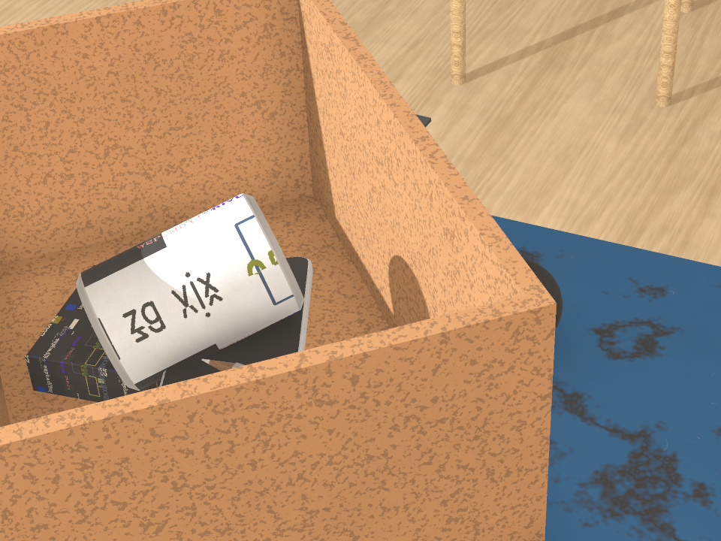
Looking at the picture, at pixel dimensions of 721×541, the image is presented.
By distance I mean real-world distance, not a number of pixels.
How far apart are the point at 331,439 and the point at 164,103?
37.0 centimetres

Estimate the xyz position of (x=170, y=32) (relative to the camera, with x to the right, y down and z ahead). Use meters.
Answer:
(-0.122, -0.152, 0.906)

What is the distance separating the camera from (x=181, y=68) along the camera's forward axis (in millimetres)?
923

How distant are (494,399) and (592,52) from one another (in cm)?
215.2

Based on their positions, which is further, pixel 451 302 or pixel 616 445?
pixel 616 445

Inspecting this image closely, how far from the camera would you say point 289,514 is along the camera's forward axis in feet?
2.148

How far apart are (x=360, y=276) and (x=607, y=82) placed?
1.788 m

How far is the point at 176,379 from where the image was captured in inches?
30.40

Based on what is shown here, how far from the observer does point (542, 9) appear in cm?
287.1

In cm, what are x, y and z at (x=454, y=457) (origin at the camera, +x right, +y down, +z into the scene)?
(4.4, 8.9, 67.0)

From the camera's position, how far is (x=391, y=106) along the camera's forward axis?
0.779m

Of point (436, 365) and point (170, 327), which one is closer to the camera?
point (436, 365)

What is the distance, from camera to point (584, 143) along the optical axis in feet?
8.059

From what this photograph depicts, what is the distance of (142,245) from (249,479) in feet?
0.657

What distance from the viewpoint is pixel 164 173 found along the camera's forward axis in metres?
0.964

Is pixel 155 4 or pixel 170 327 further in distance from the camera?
pixel 155 4

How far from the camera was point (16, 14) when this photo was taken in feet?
9.706

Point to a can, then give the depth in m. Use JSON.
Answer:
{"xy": [189, 291], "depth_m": 0.763}
